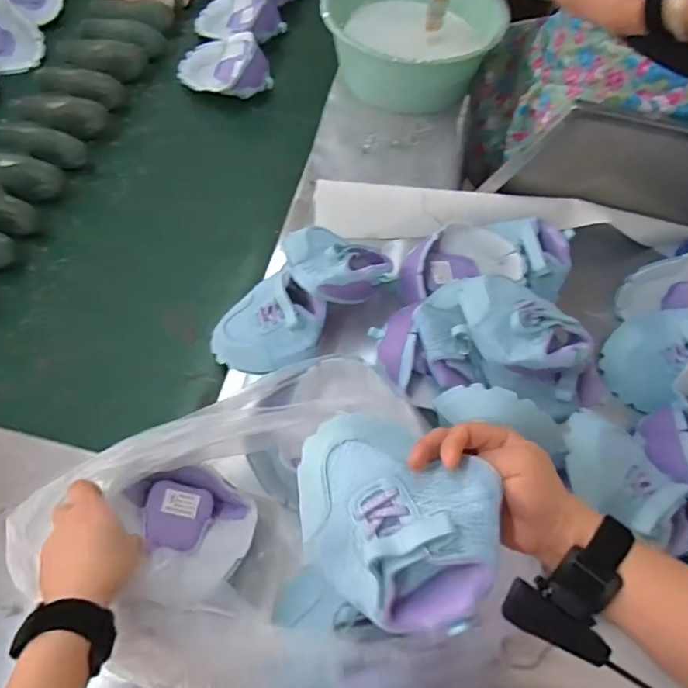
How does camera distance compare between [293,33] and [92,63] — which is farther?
[293,33]

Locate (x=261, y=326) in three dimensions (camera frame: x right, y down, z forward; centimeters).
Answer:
(-10.5, -2.3, 68.2)

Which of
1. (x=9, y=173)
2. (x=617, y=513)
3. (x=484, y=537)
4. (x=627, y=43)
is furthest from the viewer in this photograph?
(x=9, y=173)

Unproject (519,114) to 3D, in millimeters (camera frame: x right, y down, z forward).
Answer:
(282, -370, 852)

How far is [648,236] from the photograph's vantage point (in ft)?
2.73

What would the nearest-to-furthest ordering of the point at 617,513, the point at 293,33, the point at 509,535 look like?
the point at 509,535, the point at 617,513, the point at 293,33

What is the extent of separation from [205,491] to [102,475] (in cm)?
10.6

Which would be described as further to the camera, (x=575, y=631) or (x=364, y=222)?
(x=364, y=222)

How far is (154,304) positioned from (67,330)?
0.12 m

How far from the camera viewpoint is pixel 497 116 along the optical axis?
1016 mm

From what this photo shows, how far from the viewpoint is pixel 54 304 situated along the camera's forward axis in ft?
2.44

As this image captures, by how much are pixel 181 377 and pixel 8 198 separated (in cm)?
38.6

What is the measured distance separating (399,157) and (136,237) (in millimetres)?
442

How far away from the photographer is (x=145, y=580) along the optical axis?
44.6 cm

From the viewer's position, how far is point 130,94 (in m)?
0.93

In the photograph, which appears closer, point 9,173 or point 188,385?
point 188,385

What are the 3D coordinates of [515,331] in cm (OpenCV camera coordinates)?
(18.9, -1.4, 59.1)

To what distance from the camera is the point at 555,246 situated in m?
0.72

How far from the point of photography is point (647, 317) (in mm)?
687

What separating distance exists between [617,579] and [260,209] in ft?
2.23

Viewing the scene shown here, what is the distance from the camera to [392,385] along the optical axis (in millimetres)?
624

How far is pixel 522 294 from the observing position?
2.076ft

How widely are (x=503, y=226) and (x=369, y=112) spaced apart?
356 mm
